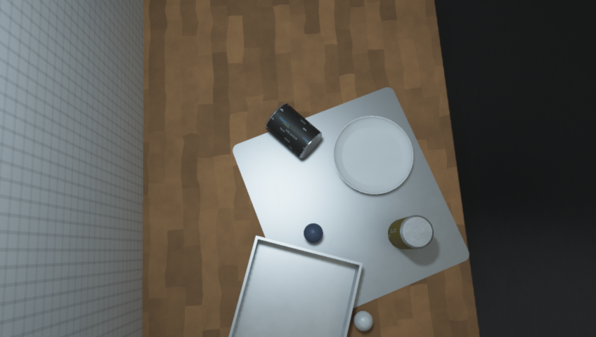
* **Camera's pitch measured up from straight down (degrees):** 11 deg
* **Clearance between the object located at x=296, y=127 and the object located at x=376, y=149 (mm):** 33 millimeters
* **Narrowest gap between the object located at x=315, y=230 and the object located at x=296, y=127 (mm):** 146 millimeters
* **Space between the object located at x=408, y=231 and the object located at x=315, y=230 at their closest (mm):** 144 millimeters
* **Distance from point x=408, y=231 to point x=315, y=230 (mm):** 195 millimeters
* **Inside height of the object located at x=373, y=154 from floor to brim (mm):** 16 millimeters
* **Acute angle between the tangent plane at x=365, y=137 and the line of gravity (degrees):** 90 deg
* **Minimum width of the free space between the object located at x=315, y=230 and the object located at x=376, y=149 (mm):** 111 millimeters
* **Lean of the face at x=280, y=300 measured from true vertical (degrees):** 90 deg
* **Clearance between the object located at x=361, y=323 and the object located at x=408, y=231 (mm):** 151 millimeters
